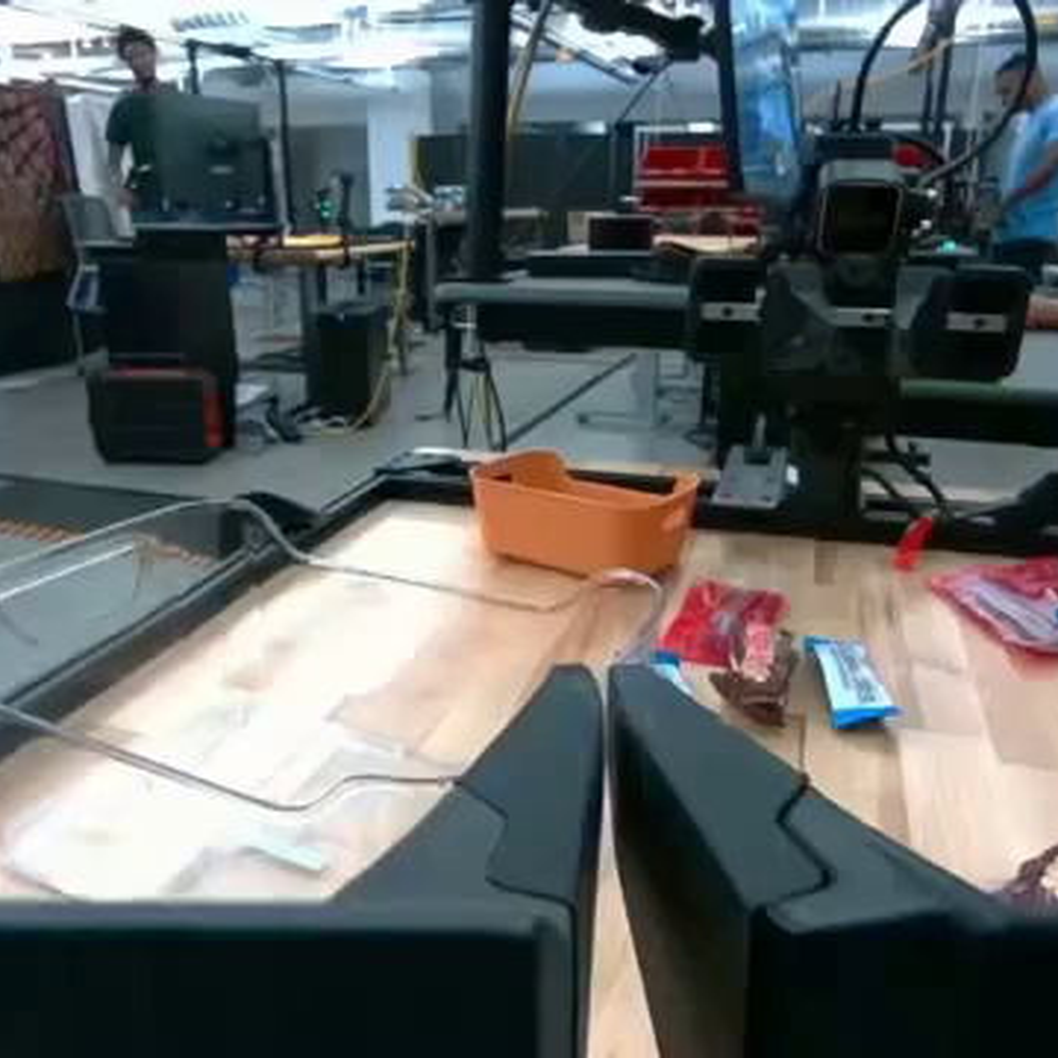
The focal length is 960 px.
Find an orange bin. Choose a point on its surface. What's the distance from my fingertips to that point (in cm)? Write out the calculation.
Where the fingertips would meet: at (605, 704), depth ≈ 11.0 cm
Orange bin: at (562, 524), depth ≈ 65.2 cm
Forward = object depth − fingertip depth = 65.2 − 11.0 = 54.2 cm
Right of the fingertips ≈ 2.1 cm
Down from the fingertips ≈ -2.8 cm
Straight-line distance = √(forward² + right² + down²) = √(54.2² + 2.1² + (-2.8)²) = 54.3 cm
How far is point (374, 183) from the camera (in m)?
5.016
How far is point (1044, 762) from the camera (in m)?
0.439
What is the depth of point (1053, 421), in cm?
95.8
